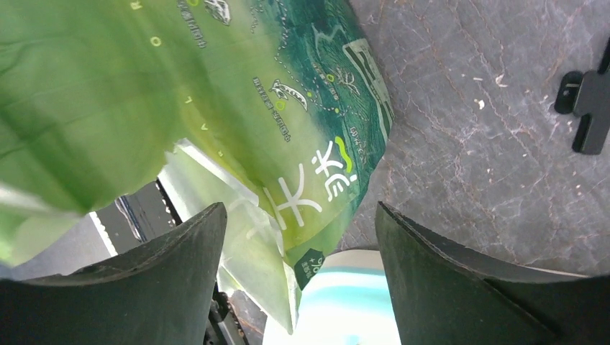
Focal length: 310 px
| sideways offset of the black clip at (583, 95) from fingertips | Right: 23 cm |
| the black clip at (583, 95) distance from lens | 25 cm |
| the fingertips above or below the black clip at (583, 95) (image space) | Below |
